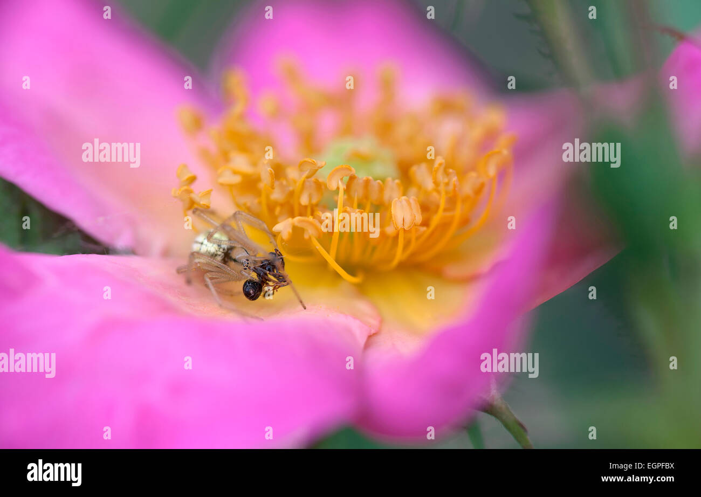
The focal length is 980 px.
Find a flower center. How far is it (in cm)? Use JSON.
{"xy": [355, 171], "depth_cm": 6.7}
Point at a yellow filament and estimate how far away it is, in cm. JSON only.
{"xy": [336, 221], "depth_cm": 6.2}
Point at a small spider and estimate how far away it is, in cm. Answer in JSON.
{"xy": [238, 259], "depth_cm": 6.2}
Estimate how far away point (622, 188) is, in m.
0.04
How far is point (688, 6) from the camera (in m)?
0.06
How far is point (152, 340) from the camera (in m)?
0.05
